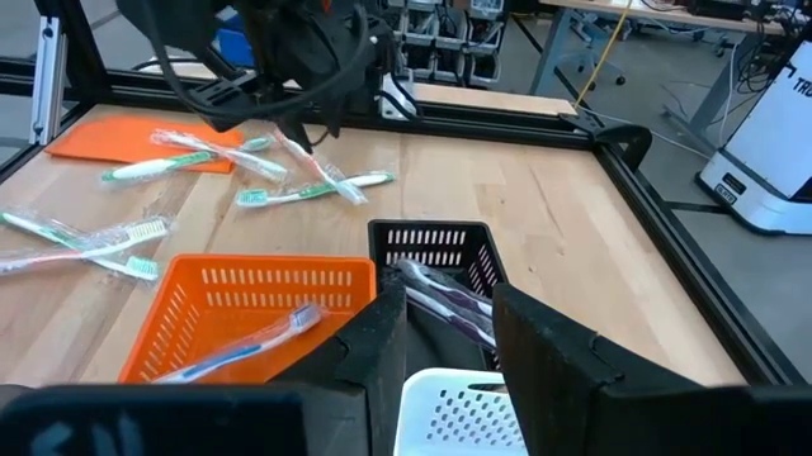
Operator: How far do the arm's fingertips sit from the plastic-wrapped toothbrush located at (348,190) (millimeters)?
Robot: About 379 millimetres straight-line.
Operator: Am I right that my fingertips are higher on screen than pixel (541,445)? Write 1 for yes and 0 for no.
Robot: 1.
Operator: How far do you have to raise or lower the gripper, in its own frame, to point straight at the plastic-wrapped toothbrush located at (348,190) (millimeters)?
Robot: It's 68 millimetres down.
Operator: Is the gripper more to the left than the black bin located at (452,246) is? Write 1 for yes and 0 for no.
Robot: 1
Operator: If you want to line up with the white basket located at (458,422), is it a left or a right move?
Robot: Pretty sure it's right.
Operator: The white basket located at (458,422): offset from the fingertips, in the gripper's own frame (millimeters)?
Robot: Move 20 millimetres right, 137 millimetres down and 91 millimetres forward.
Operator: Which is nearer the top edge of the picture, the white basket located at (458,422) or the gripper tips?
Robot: The gripper tips are nearer the top of the picture than the white basket located at (458,422).
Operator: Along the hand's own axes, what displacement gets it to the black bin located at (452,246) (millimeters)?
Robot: In the tool frame, the offset from the fingertips to the black bin located at (452,246) is 31 millimetres right, 96 millimetres down and 265 millimetres forward.
